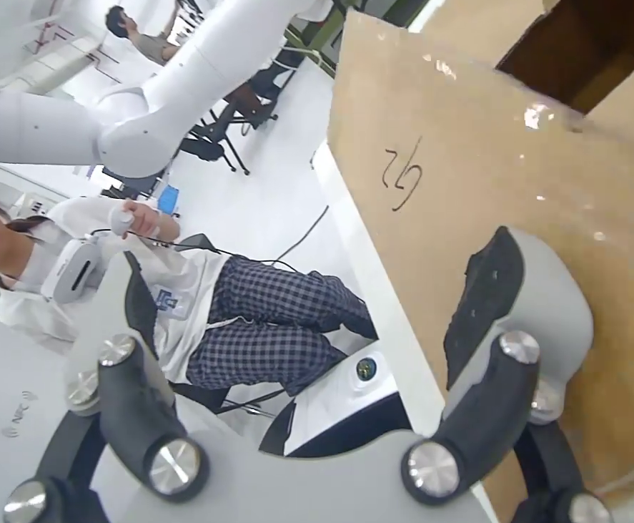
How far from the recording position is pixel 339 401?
749mm

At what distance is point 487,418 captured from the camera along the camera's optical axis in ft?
0.22

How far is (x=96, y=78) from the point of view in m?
4.99

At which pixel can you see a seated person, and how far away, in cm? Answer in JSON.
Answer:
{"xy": [181, 274], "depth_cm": 94.4}

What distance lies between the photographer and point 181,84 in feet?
1.37

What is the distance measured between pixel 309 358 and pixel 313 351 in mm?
18

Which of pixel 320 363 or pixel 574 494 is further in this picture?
pixel 320 363

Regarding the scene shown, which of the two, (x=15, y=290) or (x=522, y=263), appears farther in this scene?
(x=15, y=290)

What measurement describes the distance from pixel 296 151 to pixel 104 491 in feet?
7.14

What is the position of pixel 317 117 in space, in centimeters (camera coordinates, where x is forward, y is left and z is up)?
(224.0, 1.8, 96.7)

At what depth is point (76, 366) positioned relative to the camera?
3.22 inches

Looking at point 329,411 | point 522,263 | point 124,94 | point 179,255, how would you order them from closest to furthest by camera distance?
point 522,263 → point 124,94 → point 329,411 → point 179,255

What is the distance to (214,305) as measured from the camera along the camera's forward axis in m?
0.92

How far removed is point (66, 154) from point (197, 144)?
2.55 metres

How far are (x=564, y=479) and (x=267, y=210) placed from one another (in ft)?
7.41

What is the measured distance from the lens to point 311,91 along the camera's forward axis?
2490 millimetres

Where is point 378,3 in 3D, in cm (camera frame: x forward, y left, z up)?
(153.9, -29.4, 126.0)

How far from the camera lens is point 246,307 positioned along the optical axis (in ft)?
3.00
